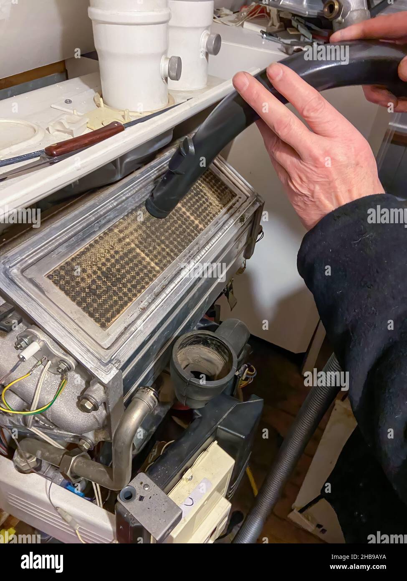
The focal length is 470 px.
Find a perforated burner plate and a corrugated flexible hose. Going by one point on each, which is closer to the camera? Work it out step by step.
Perforated burner plate: at (137, 251), depth ≈ 57.5 cm
Corrugated flexible hose: at (289, 452), depth ≈ 80.5 cm
Comparison: 57.5 < 80.5
Answer: perforated burner plate
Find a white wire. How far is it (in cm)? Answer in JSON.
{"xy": [38, 393], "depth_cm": 48.7}
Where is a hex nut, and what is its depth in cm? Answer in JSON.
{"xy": [69, 463], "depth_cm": 54.8}
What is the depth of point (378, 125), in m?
0.81
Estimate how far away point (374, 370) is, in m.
0.45
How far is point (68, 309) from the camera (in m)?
0.48
